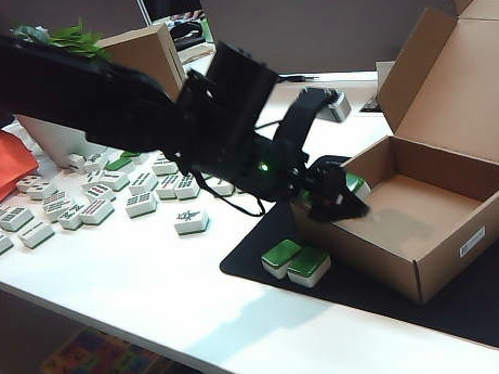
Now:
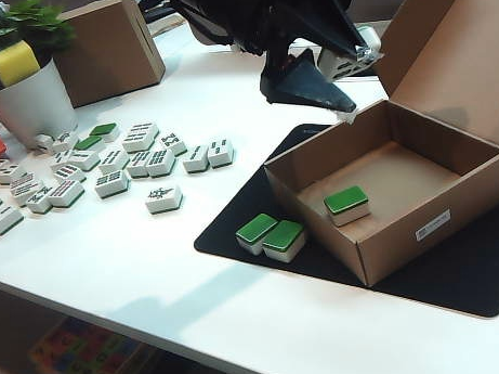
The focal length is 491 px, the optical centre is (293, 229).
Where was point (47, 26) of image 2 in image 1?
[86, 53]
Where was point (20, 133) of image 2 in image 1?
[53, 152]
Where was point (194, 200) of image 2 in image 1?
[220, 223]
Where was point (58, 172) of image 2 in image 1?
[90, 191]
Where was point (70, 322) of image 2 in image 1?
[85, 337]
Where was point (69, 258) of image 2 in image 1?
[99, 274]
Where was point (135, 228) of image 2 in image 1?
[163, 247]
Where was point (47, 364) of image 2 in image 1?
out of view
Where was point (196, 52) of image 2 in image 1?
hidden
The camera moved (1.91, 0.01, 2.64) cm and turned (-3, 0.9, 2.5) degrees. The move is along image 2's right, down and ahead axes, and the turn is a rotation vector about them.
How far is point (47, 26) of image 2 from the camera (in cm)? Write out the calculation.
Match in image 1: (86, 53)
Lens distortion: small
Corrected for the turn = (86, 53) rotated by (3, -0.9, -2.5) degrees = (64, 32)
Disparity in x = 64 - 47 = 17 px
Pixels from centre = 64 - 293 = -229 px
Depth = (focal length × move right - pixels from centre × move ahead) / disparity = (491 × 1.91 - (-229) × 2.64) / 17 = (937.81 - (-604.56)) / 17 = 1542.37 / 17 = 90.7 cm
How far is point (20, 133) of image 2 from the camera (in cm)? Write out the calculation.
Match in image 1: (53, 152)
Lens distortion: small
Corrected for the turn = (53, 152) rotated by (3, -0.9, -2.5) degrees = (37, 136)
Disparity in x = 37 - 20 = 17 px
Pixels from centre = 37 - 293 = -256 px
Depth = (focal length × move right - pixels from centre × move ahead) / disparity = (491 × 1.91 - (-256) × 2.64) / 17 = (937.81 - (-675.84)) / 17 = 1613.65 / 17 = 94.9 cm
